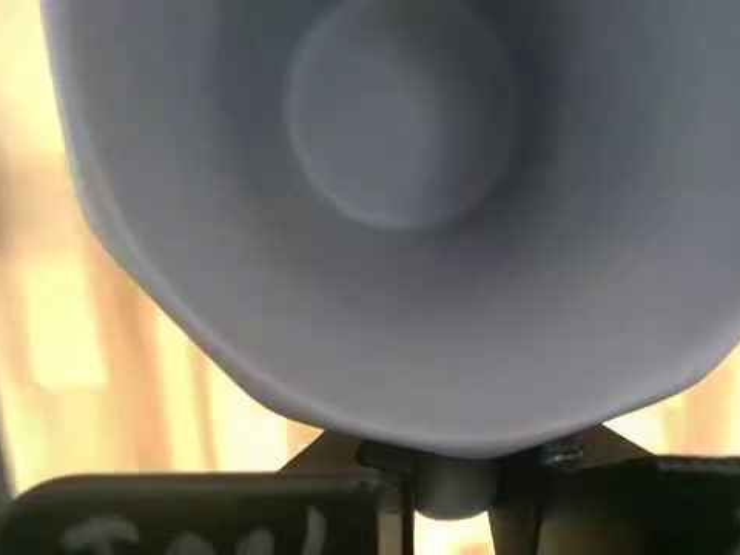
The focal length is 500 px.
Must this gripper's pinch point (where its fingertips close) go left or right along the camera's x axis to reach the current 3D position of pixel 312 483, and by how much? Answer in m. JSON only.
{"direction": "left", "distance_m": 0.019}

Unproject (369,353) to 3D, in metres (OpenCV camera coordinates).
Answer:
(0.000, 0.012, 0.082)

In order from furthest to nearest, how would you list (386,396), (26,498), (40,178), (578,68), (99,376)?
(99,376), (40,178), (578,68), (386,396), (26,498)

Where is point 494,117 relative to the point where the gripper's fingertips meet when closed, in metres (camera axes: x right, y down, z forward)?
(0.020, -0.064, 0.030)

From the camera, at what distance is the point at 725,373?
276mm

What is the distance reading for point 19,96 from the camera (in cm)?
22.7

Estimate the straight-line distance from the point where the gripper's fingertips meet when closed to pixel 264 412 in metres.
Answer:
0.18

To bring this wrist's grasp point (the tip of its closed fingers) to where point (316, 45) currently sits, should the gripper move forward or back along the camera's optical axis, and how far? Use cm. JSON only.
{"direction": "forward", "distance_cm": 2.5}

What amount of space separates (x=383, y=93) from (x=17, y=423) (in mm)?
252

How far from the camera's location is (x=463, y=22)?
5.21 inches

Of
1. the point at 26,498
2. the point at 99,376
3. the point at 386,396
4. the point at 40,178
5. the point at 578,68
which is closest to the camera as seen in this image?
the point at 26,498

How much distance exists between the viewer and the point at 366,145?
142 millimetres

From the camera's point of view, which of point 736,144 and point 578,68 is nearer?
point 736,144

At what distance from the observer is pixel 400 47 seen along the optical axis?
5.33 inches

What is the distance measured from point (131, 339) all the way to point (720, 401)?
0.33m

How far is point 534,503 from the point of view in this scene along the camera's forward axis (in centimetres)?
6.8

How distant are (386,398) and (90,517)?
0.04 m

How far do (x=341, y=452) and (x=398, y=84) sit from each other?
10.6 centimetres

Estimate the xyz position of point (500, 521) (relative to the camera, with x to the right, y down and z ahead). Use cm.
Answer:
(2.2, 4.1, 8.3)

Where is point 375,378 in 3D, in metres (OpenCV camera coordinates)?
(0.001, 0.015, 0.076)

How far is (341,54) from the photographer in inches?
5.33

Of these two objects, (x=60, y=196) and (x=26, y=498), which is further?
(x=60, y=196)

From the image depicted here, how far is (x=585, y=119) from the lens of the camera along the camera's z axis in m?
0.11

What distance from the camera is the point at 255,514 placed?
1.43 inches

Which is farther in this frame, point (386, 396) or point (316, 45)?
point (316, 45)

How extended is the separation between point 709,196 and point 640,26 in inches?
1.51

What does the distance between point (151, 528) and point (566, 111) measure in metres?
0.12
